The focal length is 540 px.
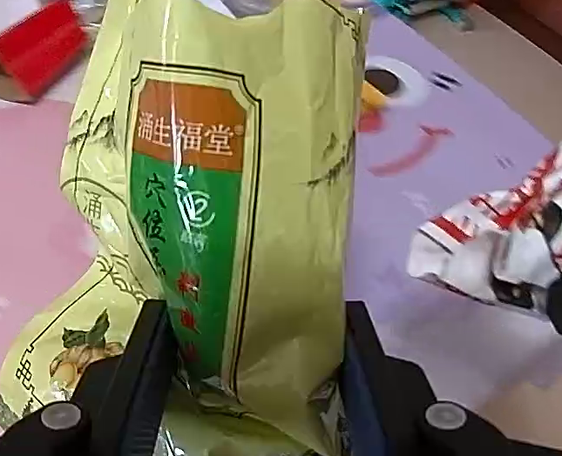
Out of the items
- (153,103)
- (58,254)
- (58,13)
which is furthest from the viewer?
(58,13)

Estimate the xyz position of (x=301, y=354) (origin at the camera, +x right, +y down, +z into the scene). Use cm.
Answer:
(0.4, 2.7, 11.4)

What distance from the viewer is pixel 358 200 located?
339 mm

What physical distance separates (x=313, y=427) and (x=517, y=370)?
0.20m

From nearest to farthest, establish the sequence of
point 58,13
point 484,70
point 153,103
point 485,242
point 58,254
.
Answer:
point 153,103 → point 485,242 → point 58,254 → point 58,13 → point 484,70

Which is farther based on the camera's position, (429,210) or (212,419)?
(429,210)

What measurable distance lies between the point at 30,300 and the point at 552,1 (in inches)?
86.51

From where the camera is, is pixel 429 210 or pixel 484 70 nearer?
pixel 429 210

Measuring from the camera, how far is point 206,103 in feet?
0.34

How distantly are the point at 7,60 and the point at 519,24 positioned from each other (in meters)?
2.11

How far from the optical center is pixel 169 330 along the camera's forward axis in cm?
11.7

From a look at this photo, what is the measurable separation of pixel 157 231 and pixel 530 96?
1.80 metres

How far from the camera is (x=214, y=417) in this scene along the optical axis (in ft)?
0.40

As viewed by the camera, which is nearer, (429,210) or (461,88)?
(429,210)

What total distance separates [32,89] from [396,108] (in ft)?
0.90

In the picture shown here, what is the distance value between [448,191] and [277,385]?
27.1cm

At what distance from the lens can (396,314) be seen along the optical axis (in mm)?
290

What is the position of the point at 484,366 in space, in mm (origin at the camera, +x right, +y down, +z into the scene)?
(112, 78, 274)

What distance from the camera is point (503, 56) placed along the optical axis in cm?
177.5

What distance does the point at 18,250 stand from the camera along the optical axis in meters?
0.29

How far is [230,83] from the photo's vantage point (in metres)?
0.10

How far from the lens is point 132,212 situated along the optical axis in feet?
0.38

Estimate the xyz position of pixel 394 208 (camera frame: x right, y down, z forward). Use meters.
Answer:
(0.072, -0.012, 0.337)
